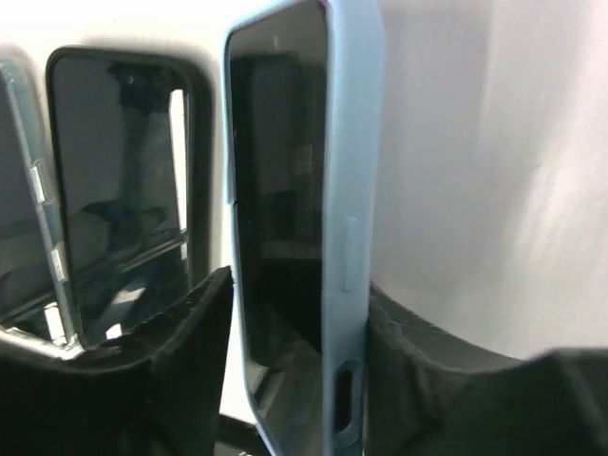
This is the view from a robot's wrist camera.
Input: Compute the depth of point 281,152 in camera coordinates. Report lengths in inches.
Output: 4.3 in
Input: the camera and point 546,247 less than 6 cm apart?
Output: no
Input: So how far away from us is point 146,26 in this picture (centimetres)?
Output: 15.0 cm
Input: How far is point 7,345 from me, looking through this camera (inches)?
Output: 9.8 in
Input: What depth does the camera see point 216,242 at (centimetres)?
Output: 16.4 cm
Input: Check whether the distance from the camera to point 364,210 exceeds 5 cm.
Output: yes
